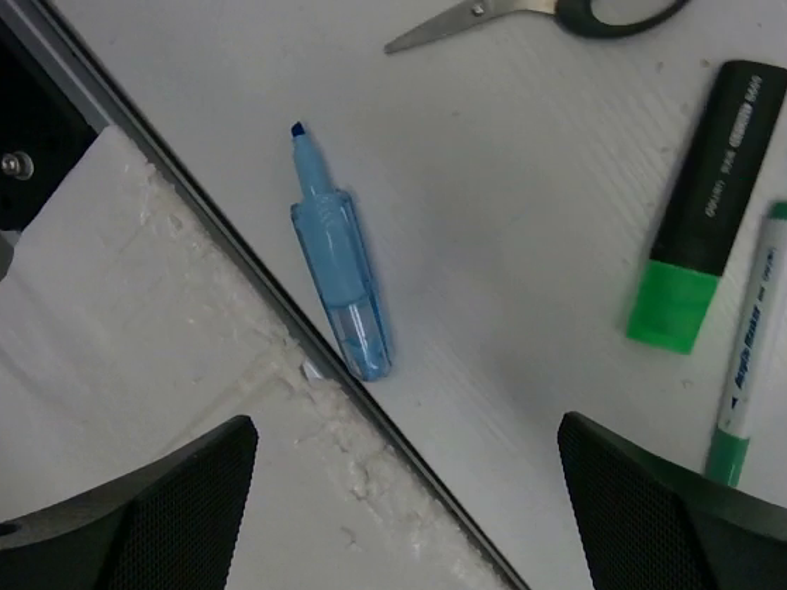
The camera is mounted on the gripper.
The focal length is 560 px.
how far sideways is the green-tipped pen from the tool tip
Measure in centimetres. Format: JSON Positive means right. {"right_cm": 13.5}
Teleop check — nudging the hand 3 cm forward, would it still be short of the green-tipped pen? Format: JSON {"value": true}
